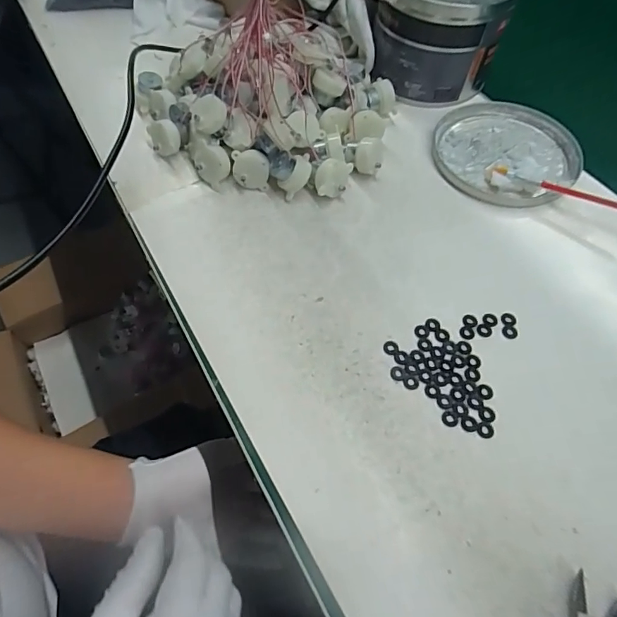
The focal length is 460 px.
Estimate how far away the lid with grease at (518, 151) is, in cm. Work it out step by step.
Edges: (431, 154), (583, 154)
Physical size ≈ 14.4 cm
Size in the image = 583 − 431 = 152 px
Distance from the camera = focal length × physical size ÷ size in the image = 460 × 14.4 ÷ 152 = 43.6 cm
